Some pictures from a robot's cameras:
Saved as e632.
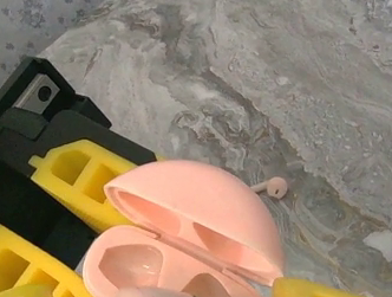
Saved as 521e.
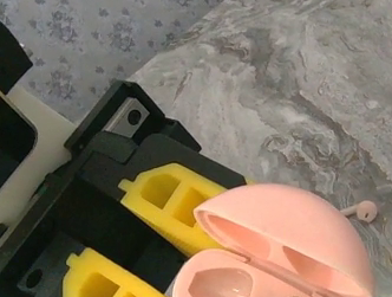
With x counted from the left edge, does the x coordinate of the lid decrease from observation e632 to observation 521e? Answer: No
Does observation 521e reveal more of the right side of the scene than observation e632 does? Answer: No
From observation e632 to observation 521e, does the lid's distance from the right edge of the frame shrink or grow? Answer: Shrink
